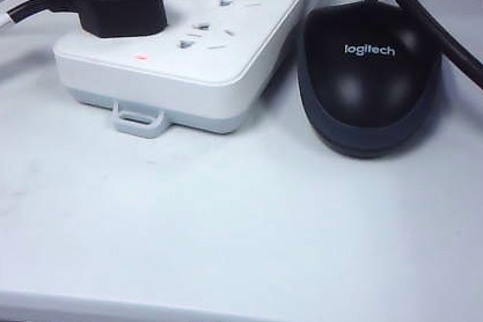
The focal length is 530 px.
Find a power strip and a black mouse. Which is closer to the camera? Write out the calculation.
Power strip: pixel (209, 35), depth: about 23.1 cm
Black mouse: pixel (367, 80), depth: about 19.9 cm
Depths: 19.9 < 23.1
Closer to the camera: black mouse
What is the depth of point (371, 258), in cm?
16.9
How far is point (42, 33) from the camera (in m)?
0.29
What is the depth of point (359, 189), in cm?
19.3
